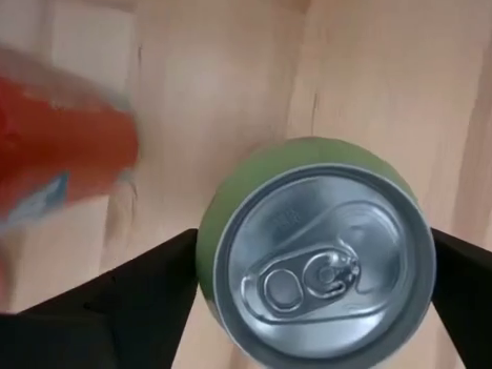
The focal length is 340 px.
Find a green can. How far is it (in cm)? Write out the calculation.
Location: (318, 253)
Endpoints: (197, 252), (434, 252)
Size in pixels = 434 − 197 = 237 px
Actual size ≈ 6.1 cm
Distance = focal length × actual size / size in pixels = 340 × 6.1 / 237 = 8.8 cm
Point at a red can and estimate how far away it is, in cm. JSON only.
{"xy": [42, 134], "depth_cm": 9.9}
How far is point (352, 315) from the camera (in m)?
0.087
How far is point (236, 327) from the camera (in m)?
0.084
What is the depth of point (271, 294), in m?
0.085
